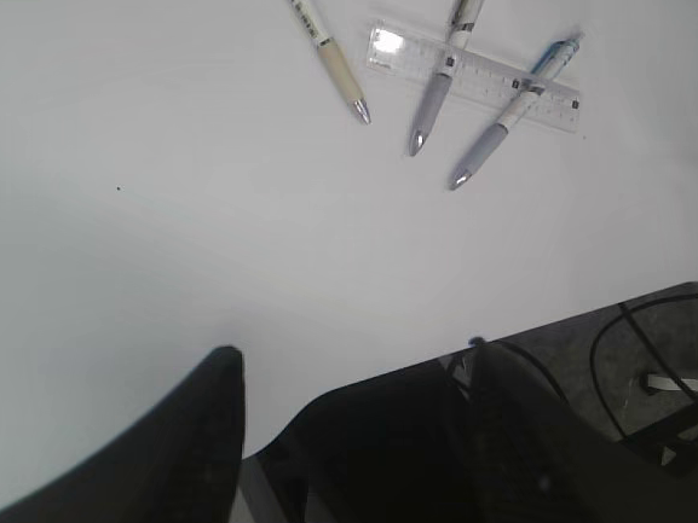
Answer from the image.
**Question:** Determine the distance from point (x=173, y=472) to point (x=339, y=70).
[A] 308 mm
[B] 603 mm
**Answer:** A

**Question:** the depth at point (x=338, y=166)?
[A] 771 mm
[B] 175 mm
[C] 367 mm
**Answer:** C

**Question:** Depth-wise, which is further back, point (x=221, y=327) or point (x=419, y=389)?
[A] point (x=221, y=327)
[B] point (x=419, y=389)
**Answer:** B

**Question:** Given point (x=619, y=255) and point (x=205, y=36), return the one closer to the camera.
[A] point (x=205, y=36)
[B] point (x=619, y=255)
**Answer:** A

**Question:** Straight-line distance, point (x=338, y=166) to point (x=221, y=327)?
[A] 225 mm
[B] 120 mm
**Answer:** B

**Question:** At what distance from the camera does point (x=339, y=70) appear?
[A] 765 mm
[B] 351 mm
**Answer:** B

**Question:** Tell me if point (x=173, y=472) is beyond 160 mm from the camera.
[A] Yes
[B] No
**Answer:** B

